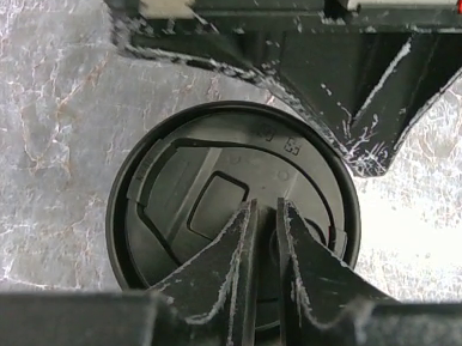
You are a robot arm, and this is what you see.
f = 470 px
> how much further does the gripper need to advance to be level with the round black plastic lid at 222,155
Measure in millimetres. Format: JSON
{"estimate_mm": 18}
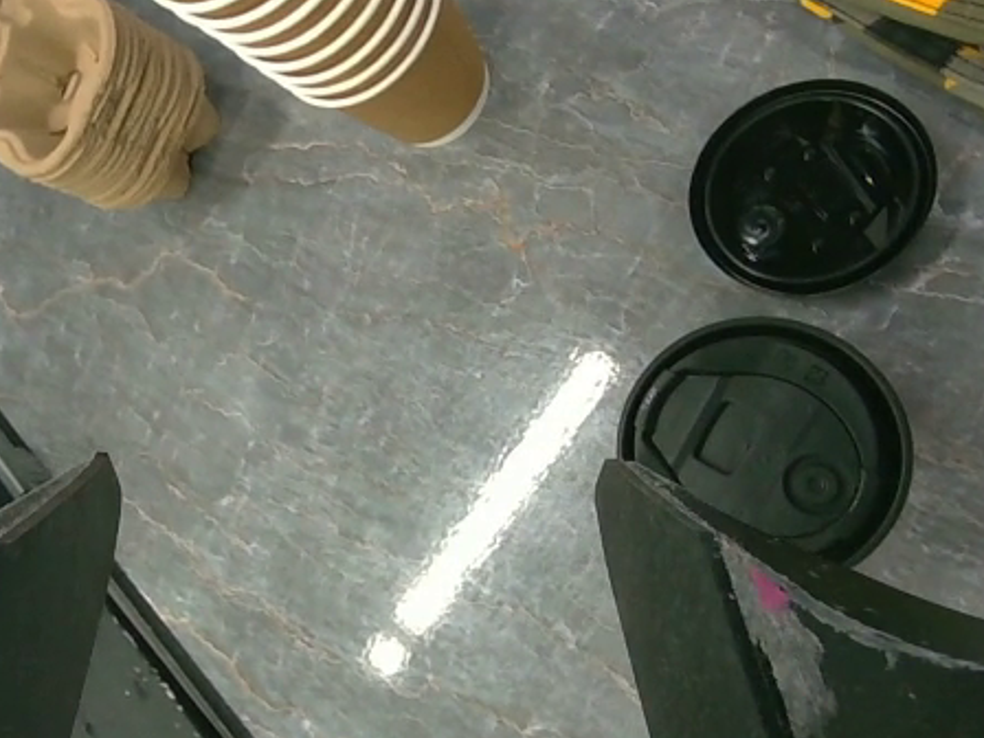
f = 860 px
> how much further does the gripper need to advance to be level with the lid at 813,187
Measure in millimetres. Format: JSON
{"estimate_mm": 206}
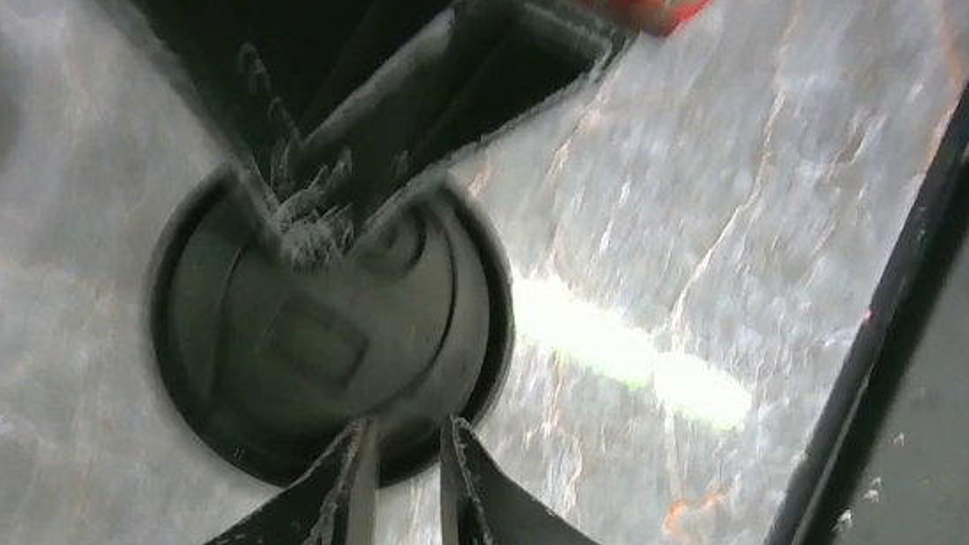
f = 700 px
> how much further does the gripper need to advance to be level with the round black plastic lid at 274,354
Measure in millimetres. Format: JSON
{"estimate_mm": 16}
